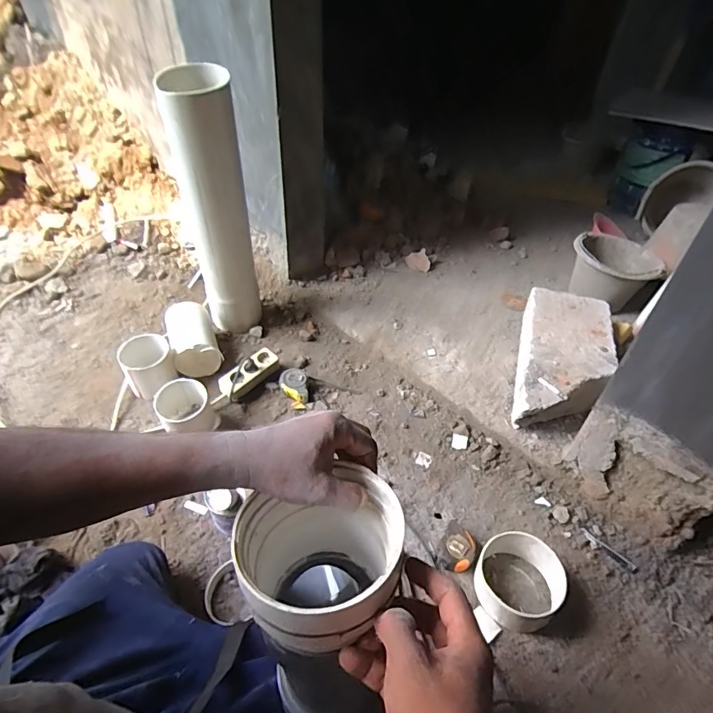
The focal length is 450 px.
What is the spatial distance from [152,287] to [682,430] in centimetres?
145.6

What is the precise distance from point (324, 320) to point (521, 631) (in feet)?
2.980

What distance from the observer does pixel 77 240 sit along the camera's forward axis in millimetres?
1608

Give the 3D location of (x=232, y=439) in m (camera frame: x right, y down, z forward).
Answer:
(-0.100, 0.067, 0.366)

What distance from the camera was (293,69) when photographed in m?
1.083

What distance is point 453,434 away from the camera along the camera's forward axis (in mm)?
1084

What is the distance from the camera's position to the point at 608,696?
0.712 metres

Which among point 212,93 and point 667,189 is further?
point 667,189

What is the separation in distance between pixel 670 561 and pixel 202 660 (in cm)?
84.4

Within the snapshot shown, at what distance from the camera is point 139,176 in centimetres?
169.0

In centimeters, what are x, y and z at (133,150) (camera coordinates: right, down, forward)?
(-82.9, -76.6, 168.2)

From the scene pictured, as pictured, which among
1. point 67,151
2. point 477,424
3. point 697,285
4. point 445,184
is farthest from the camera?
point 445,184

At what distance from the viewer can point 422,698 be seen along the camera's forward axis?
0.257 meters

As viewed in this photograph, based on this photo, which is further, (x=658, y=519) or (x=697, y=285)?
(x=658, y=519)

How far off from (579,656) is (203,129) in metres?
1.178

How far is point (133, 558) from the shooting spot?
0.704m

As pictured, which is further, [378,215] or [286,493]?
[378,215]

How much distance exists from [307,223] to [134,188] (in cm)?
81.7

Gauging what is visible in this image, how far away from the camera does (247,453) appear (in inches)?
14.14

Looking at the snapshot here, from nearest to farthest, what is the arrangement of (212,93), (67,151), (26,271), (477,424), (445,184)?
(212,93) < (477,424) < (26,271) < (67,151) < (445,184)

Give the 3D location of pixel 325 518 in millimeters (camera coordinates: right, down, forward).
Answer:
(-30, 159, 444)

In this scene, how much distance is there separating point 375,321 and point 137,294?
76.3 cm

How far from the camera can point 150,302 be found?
1415mm
